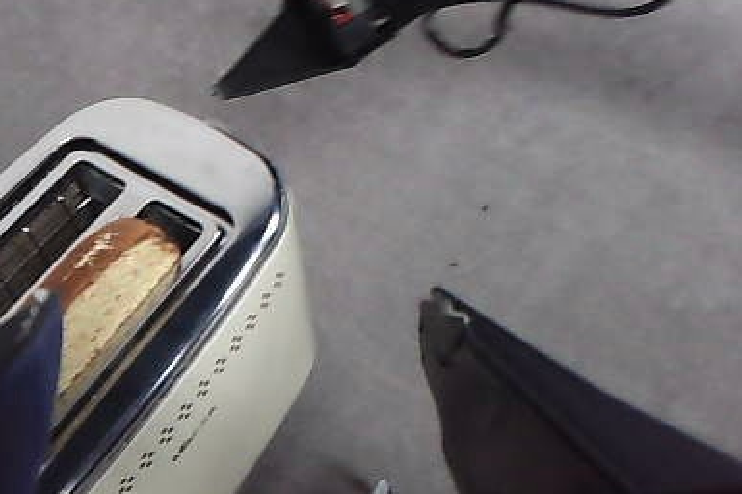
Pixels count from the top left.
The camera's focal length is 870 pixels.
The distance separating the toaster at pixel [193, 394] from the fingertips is 289 mm.
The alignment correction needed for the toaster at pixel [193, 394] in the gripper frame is 23 mm left and 180 mm down.
